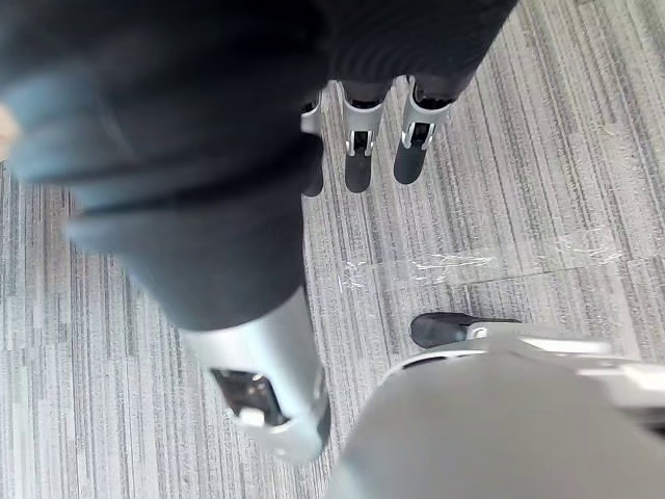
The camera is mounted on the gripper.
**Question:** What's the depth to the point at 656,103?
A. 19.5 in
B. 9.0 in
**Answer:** A. 19.5 in

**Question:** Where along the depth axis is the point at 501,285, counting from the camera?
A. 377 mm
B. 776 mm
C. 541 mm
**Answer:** C. 541 mm

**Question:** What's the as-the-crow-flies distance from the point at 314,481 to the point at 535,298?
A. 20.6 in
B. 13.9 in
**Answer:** A. 20.6 in

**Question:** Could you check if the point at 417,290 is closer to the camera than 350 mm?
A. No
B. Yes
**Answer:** A. No

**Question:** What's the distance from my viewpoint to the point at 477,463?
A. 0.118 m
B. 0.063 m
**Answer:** A. 0.118 m

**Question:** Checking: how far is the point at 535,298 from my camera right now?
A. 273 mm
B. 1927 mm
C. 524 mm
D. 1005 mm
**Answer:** C. 524 mm

